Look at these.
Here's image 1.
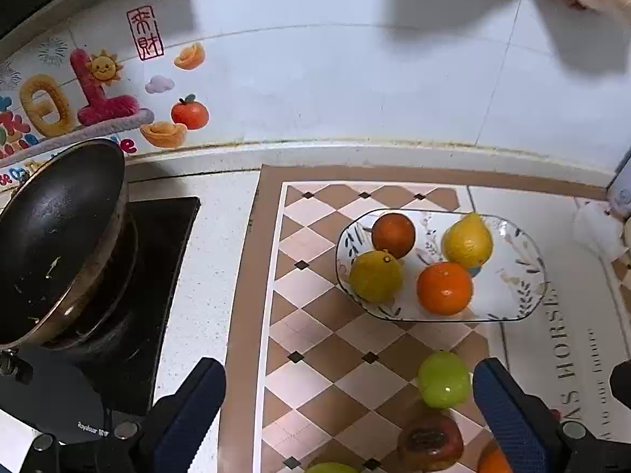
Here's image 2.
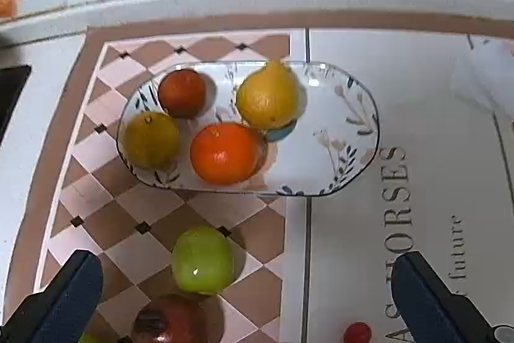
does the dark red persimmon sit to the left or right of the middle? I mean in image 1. right
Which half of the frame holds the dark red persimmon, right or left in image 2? left
